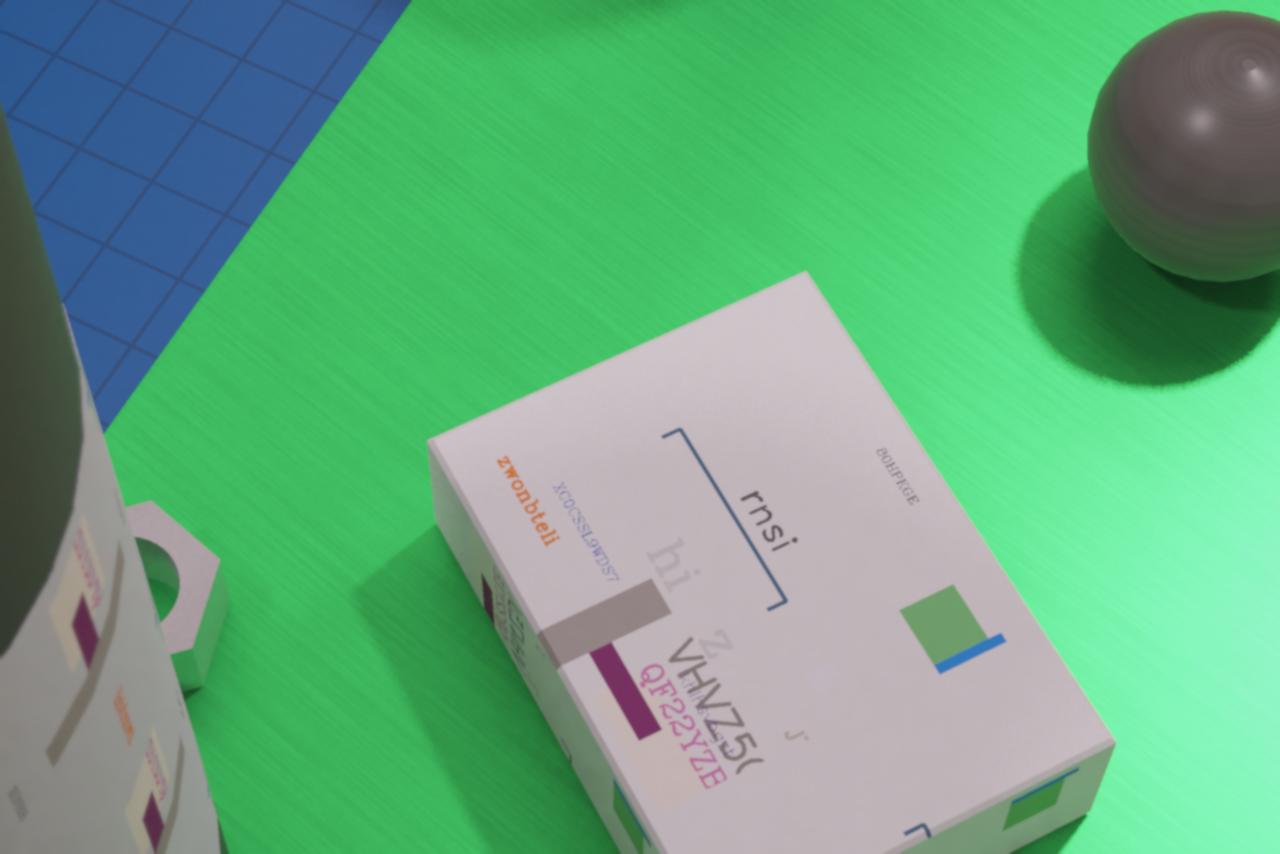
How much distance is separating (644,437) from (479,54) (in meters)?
0.10

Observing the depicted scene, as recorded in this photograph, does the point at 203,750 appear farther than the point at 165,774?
Yes

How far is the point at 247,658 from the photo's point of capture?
43.9 centimetres

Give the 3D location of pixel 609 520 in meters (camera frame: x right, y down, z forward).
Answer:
(-0.004, 0.014, 0.421)

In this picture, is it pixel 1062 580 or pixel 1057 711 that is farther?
pixel 1062 580

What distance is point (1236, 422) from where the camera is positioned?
461 mm

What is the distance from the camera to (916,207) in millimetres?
481

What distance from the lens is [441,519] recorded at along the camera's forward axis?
1.458 feet

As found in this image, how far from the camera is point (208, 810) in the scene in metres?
0.37

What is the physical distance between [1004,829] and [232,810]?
0.369 ft

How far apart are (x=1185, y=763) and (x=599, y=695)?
9.1cm

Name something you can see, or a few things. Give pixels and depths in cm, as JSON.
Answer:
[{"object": "box", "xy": [763, 602], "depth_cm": 41.5}]

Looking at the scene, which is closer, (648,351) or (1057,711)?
(1057,711)

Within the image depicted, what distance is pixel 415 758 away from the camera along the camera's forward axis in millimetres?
431

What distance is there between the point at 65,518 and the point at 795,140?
0.771 ft

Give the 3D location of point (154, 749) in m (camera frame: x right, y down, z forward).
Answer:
(-0.054, 0.036, 0.325)

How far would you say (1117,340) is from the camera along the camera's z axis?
468 millimetres

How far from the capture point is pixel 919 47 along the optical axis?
49.7cm
